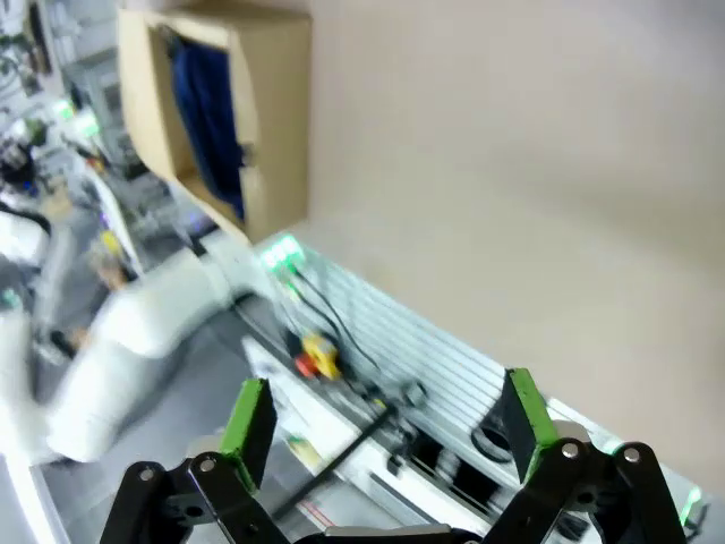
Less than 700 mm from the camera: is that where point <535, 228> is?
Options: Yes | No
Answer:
Yes
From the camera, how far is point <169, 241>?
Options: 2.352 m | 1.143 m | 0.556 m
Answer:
2.352 m
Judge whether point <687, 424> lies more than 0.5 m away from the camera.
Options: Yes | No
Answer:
No
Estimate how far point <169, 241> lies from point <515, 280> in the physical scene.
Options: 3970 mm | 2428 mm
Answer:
2428 mm
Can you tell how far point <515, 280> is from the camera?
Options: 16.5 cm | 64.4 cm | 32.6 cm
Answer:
32.6 cm
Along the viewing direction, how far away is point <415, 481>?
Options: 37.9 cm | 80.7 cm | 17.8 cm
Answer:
80.7 cm
